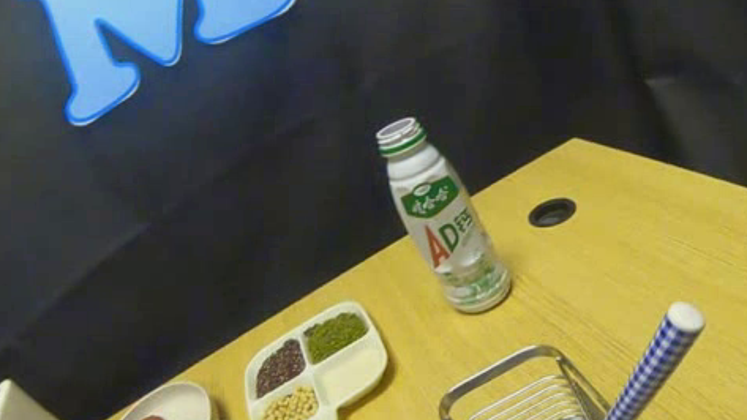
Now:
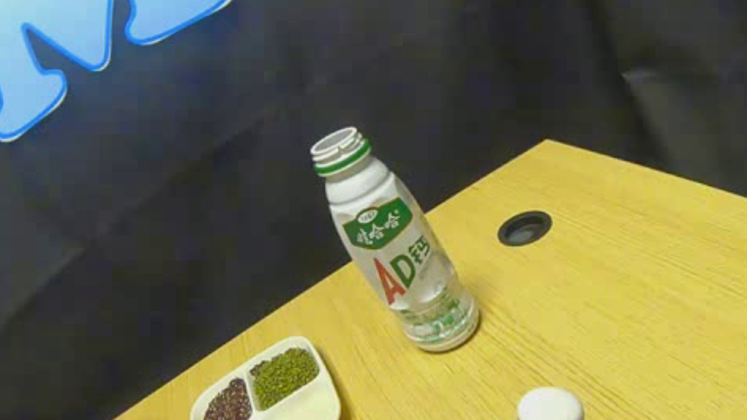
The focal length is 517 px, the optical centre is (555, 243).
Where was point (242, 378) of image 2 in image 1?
[296, 338]
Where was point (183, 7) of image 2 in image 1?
[248, 10]
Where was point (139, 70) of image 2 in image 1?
[207, 66]
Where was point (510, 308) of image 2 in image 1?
[538, 277]
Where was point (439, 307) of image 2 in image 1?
[477, 271]
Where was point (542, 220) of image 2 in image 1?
[568, 206]
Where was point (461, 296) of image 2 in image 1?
[496, 264]
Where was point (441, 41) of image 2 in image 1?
[480, 47]
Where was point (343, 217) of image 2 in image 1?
[401, 190]
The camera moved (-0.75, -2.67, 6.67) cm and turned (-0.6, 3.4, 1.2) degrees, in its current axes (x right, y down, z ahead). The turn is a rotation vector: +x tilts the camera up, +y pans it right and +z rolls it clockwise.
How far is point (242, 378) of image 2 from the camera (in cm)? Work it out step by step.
Same point in image 1: (296, 338)
Lens distortion: too large to triangulate
Depth ≈ 39.0 cm
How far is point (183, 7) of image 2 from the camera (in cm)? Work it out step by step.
Same point in image 1: (248, 10)
Lens distortion: too large to triangulate
Depth ≈ 43.7 cm
